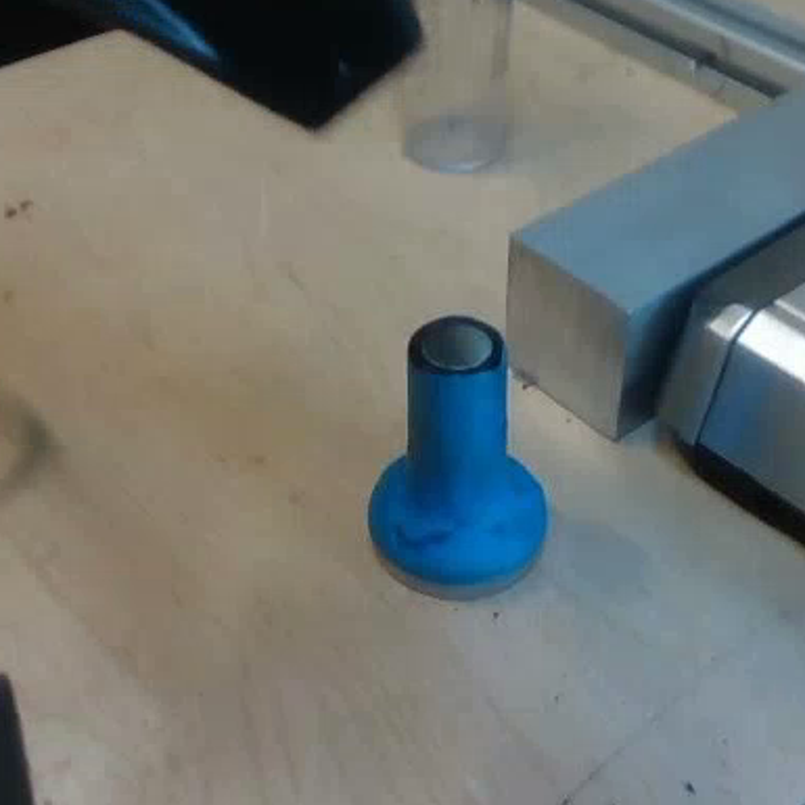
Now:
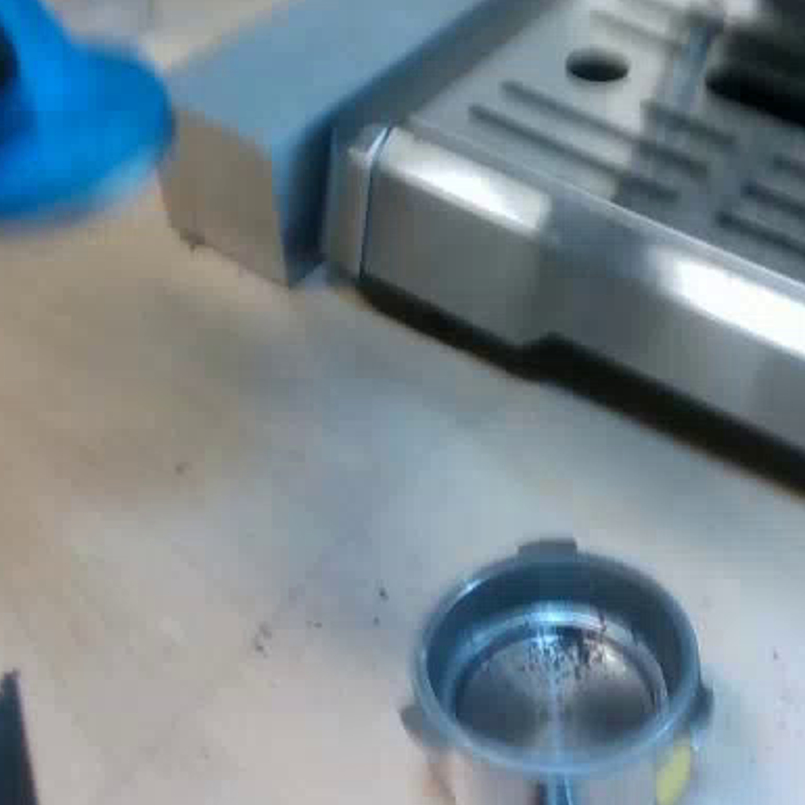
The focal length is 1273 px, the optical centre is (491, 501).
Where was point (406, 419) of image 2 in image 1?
[724, 600]
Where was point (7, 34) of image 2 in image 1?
moved
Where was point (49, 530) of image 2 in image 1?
[366, 657]
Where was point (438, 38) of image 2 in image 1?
[804, 219]
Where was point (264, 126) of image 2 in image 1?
[623, 289]
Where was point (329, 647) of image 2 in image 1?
out of view
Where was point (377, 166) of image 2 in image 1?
[737, 345]
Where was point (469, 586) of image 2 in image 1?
out of view
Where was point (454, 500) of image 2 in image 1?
[769, 698]
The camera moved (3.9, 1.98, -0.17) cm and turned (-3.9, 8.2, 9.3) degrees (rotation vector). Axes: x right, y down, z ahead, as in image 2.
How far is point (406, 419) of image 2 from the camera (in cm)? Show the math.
Same point in image 1: (724, 600)
Lens distortion: small
Without the rotation = (724, 600) rotated by (3.9, -8.2, -9.3) degrees = (545, 489)
Parallax in x = 545 - 406 = 139 px
Pixels from centre = 545 - 491 = 54 px
Depth = (focal length * move right - pixels from centre * move ahead) / parallax = (1273 * 3.9 - 54 * (-0.17)) / 139 = (4964.7 - (-9.18)) / 139 = 4973.88 / 139 = 35.8 cm
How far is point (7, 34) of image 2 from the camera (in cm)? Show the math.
Same point in image 1: it moved, so can't triangulate
Depth by eye: about 22.3 cm
